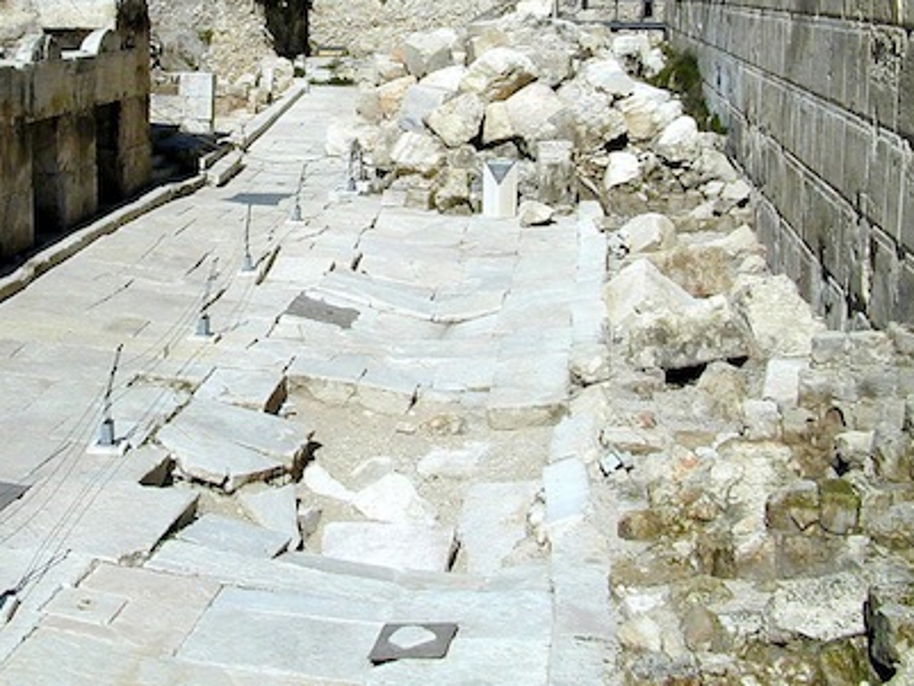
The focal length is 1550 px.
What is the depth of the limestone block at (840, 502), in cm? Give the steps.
Endpoints: (840, 478), (840, 534)
Physical span: about 22.0 cm
Span in the image = 534 - 478 = 56 px
Depth = focal length * physical span / span in the image = 1550 * 22.0 / 56 = 608.9 cm
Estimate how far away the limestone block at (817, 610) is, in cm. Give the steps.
Endpoints: (768, 613), (868, 597)
Physical span: about 35.1 cm
Span in the image = sqrt((868 - 768)^2 + (613 - 597)^2) = 101 px
Depth = focal length * physical span / span in the image = 1550 * 35.1 / 101 = 538.7 cm
